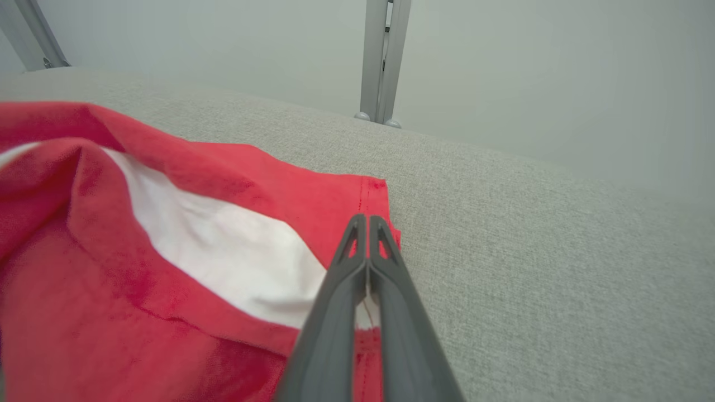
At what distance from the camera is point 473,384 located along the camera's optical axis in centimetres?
12.1

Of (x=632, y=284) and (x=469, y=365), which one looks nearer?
(x=469, y=365)

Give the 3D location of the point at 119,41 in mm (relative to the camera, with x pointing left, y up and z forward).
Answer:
(630, 417, 703)

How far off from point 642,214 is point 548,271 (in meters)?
0.140

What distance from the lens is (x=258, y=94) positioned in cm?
66.8

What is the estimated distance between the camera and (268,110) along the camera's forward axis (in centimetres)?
32.0

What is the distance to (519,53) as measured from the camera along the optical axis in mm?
457

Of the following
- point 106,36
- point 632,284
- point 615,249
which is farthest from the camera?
point 106,36

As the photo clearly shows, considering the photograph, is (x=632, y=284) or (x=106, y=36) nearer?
(x=632, y=284)

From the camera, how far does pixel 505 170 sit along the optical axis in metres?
0.261

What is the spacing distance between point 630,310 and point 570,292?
0.035 m

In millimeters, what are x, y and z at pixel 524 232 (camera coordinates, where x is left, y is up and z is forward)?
(-117, -23, 194)

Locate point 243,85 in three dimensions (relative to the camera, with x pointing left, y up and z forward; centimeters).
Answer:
(27.5, 27.6, 66.6)

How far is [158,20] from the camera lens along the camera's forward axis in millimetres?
632

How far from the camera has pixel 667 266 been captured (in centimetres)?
18.4

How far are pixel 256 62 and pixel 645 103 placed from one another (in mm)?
743

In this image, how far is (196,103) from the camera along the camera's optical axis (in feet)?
1.030

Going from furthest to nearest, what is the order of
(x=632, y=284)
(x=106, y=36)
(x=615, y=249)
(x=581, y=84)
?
1. (x=106, y=36)
2. (x=581, y=84)
3. (x=615, y=249)
4. (x=632, y=284)

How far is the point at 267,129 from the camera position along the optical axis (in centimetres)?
27.3

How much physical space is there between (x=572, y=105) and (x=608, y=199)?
0.326 meters

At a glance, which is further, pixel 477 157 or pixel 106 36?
pixel 106 36

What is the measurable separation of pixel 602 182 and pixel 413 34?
386 mm

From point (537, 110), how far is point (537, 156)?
0.311 ft
